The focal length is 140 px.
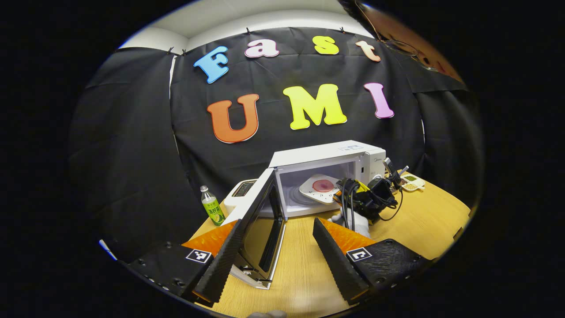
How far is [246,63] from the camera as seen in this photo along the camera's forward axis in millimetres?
637

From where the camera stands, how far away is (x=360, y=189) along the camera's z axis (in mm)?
263

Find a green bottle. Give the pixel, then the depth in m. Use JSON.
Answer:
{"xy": [212, 207], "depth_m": 0.437}

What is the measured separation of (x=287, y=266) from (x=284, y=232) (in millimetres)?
150

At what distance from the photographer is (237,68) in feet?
2.106

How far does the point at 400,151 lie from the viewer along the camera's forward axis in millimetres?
731

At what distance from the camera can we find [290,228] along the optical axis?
425 mm

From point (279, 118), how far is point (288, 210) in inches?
20.34

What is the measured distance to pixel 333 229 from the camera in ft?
0.367

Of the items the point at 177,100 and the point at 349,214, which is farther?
the point at 177,100

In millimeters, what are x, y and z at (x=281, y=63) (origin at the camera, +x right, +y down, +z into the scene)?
(1, -655, 650)

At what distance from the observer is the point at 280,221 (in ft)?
1.390

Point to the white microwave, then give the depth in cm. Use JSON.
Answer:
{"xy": [329, 157], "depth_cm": 41.4}

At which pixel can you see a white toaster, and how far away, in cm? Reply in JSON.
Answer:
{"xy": [240, 189], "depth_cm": 48.1}

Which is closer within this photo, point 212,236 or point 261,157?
point 212,236

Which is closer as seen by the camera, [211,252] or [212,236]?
[211,252]

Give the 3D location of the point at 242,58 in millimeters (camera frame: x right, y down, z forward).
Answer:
(-242, -723, 624)

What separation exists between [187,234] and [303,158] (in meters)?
0.862

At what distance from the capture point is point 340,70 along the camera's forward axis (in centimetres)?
65.7

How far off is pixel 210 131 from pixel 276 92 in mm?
440
